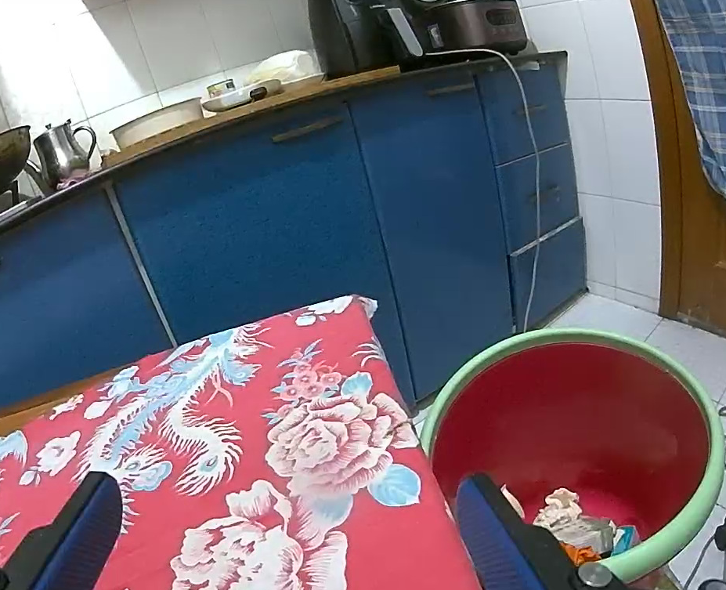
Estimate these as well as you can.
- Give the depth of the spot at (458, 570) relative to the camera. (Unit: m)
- 0.225 m
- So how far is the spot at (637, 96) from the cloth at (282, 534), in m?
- 1.357 m
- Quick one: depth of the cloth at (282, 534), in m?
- 0.275 m
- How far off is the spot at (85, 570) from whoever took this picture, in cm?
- 7.6 cm
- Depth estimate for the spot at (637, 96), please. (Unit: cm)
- 109.4 cm
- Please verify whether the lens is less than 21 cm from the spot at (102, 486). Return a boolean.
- true
